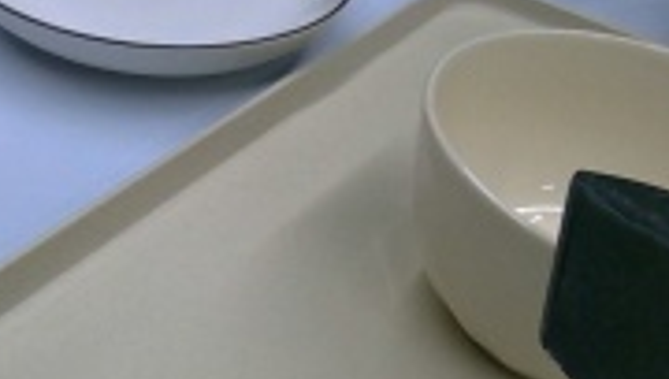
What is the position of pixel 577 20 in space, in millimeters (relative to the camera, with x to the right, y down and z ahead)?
(113, -79, 416)

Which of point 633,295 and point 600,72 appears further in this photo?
point 600,72

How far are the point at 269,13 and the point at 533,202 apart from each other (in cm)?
15.4

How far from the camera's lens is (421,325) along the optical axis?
9.73 inches

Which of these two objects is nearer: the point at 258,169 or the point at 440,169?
the point at 440,169

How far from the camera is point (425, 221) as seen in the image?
0.225m

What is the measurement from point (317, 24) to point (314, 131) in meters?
0.044

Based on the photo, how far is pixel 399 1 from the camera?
432 millimetres

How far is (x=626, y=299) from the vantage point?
0.319ft

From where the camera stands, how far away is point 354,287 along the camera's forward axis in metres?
0.254

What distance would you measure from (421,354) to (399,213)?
0.064 metres

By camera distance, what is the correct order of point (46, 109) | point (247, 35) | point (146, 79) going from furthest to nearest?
point (247, 35) > point (146, 79) > point (46, 109)

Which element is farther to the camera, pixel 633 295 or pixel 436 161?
pixel 436 161

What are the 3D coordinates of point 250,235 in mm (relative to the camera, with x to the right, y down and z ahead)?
(-28, 15, 262)

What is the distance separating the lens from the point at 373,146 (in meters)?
0.318

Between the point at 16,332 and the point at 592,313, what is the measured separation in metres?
0.161

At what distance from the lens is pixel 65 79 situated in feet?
1.040

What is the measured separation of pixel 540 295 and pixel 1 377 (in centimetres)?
13.6

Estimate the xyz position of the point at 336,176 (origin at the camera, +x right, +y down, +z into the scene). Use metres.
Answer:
(0.000, -0.004, 0.297)

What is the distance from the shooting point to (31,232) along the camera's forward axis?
0.803 ft

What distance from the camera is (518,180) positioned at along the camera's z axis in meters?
0.290

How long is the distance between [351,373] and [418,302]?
0.039 m

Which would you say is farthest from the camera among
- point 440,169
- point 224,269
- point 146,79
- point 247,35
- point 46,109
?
point 247,35
